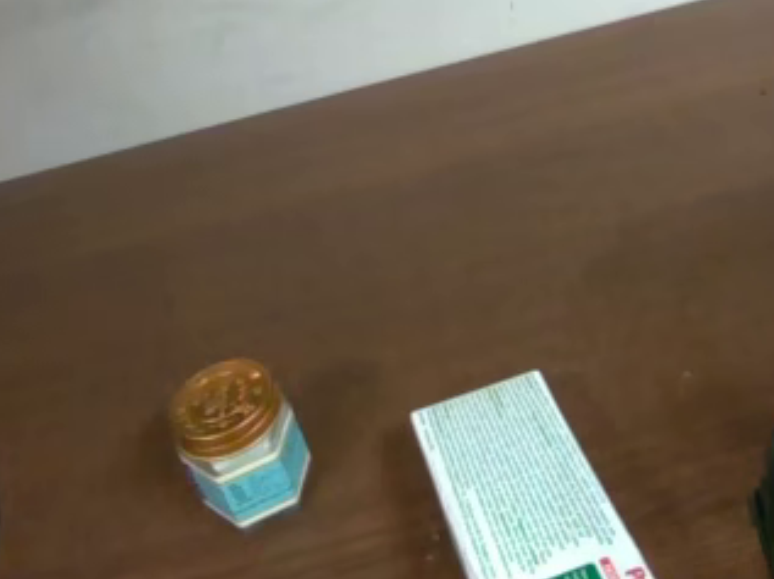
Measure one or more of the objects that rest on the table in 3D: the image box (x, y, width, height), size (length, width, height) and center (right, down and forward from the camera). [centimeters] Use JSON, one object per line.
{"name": "small jar with brown lid", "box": [171, 359, 139, 169], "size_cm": [4.1, 3.2, 5.3], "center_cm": [-5.1, 6.1, 30.6]}

